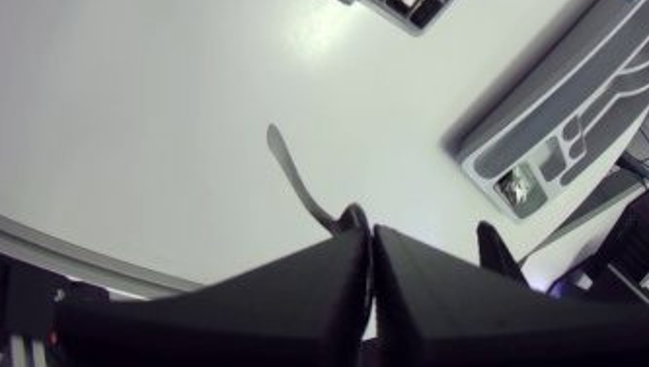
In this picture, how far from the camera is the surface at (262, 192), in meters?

0.413 m.

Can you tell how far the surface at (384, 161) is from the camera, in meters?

0.459 m.

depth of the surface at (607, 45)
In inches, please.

18.4 in.

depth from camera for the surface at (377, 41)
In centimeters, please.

34.9 cm.

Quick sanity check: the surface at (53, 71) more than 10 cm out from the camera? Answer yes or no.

Yes.

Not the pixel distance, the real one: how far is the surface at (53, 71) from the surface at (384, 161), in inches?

12.9 in.

